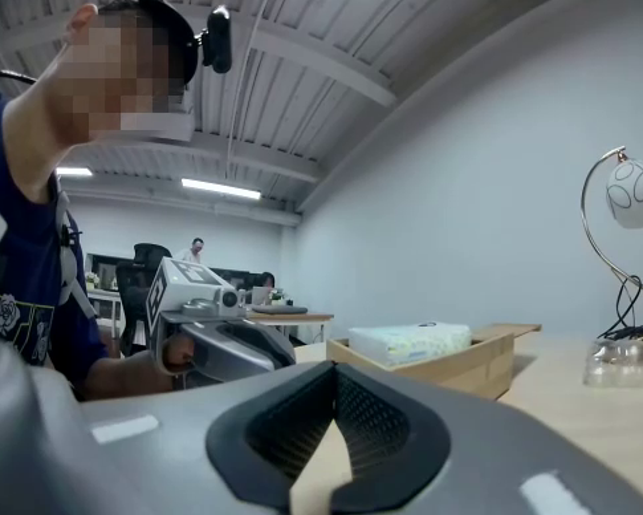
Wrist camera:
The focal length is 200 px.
Measured from the camera, the farther of pixel column 220, row 182 and pixel column 239, row 128 is pixel column 220, row 182.
Seen from the camera, pixel column 192, row 359 lies at a depth of 0.16 m.
The estimated depth of pixel column 305, row 247 from the camera is 3.47 m.
distance from pixel column 239, row 128 to pixel column 305, row 247 is roughly 2.08 m
Of the two, pixel column 241, row 239 and pixel column 321, row 242, the one nearest the camera is pixel column 321, row 242.
Seen from the camera, pixel column 298, row 126 lies at a depth of 2.34 m.
The actual distance between pixel column 298, row 126 and pixel column 192, row 359 is close to 2.82 m.
